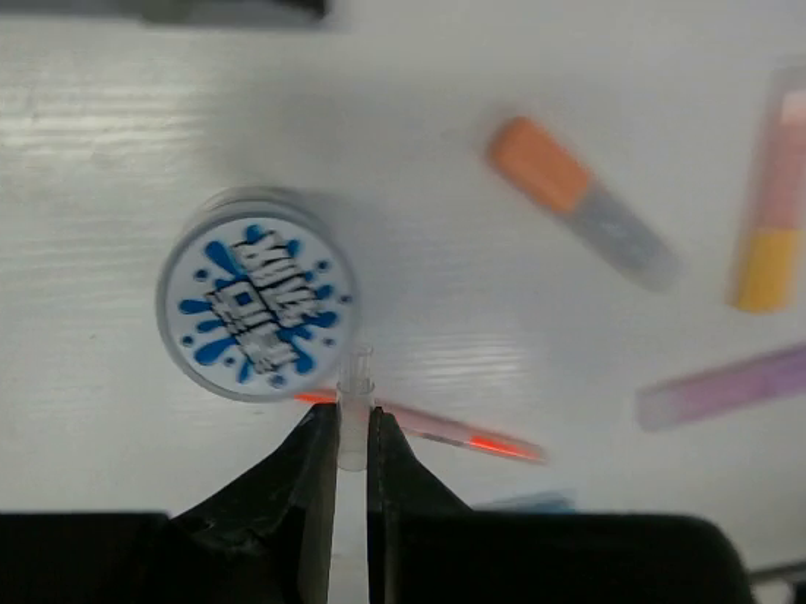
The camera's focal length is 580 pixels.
**Question:** Before I do anything, I need to know how wide the orange-capped highlighter near column 537, row 164 is. Report lengths in mm.
**Answer:** 22

**Question:** Find the distance between the orange-capped highlighter near column 537, row 164 and the camera. Report lengths in mm.
**Answer:** 241

